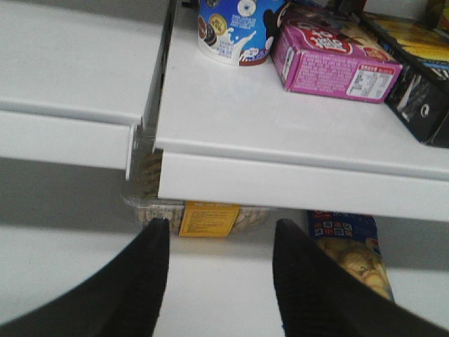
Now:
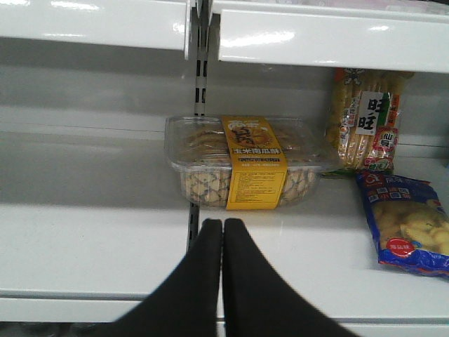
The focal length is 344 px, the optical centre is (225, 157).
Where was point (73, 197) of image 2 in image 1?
[23, 214]
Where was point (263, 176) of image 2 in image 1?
[215, 214]
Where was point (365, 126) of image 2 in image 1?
hidden
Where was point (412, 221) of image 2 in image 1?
[349, 261]
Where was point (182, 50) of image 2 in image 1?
[124, 168]
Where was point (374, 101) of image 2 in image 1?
hidden
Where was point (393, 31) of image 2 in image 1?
[328, 179]
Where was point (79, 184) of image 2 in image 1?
[30, 198]
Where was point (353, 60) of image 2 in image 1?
[289, 201]
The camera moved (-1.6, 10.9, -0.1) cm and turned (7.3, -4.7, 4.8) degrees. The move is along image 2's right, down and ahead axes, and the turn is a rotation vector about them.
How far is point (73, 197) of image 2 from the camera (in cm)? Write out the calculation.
Same point in image 1: (23, 214)
Lens distortion: small
Corrected for the turn = (23, 214) rotated by (-7.3, 4.7, -4.8) degrees = (61, 272)
Shift in y = 272 - 197 = 75 px
Pixels from centre = 272 - 157 = 115 px
Depth = (focal length * move down - pixels from centre * move ahead) / shift = (344 * 10.9 - 115 * (-0.1)) / 75 = (3749.6 - (-11.5)) / 75 = 3761.1 / 75 = 50.1 cm
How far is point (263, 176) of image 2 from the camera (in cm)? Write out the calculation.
Same point in image 1: (215, 214)
Lens distortion: small
Corrected for the turn = (215, 214) rotated by (-7.3, 4.7, -4.8) degrees = (250, 260)
Shift in y = 260 - 176 = 84 px
Pixels from centre = 260 - 157 = 103 px
Depth = (focal length * move down - pixels from centre * move ahead) / shift = (344 * 10.9 - 103 * (-0.1)) / 84 = (3749.6 - (-10.3)) / 84 = 3759.9 / 84 = 44.8 cm
